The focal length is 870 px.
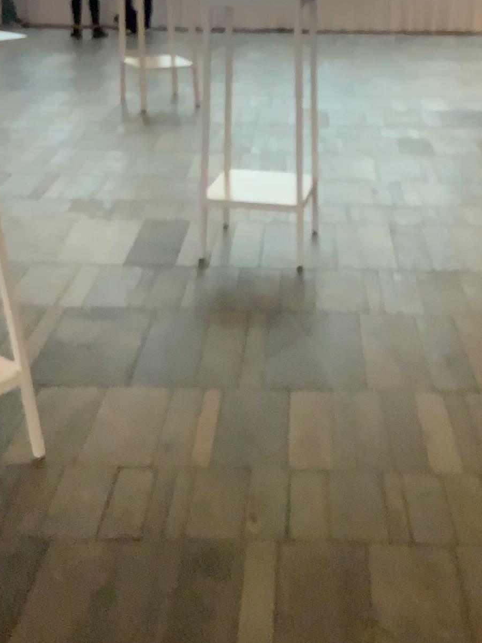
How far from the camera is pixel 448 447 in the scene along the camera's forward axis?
260 cm

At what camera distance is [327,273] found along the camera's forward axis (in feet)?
12.4

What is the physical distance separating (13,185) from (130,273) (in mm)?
1524

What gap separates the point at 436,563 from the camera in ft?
7.03

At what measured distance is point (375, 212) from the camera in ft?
14.7

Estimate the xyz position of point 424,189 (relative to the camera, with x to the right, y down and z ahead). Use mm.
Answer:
(1030, -743, 4809)

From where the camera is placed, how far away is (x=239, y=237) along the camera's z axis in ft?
13.6

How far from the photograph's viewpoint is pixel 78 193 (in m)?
4.80

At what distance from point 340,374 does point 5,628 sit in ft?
4.69

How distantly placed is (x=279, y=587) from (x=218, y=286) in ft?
5.85

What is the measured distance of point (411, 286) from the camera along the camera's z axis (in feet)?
12.1

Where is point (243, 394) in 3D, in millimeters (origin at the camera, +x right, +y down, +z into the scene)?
(8, 243, 2911)

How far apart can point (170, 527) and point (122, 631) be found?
36cm

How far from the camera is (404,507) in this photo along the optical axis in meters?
2.35

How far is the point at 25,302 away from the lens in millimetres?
3576

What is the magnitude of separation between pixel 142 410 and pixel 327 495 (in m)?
0.72

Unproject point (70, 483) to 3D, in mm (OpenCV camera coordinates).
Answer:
(-478, 452, 2479)
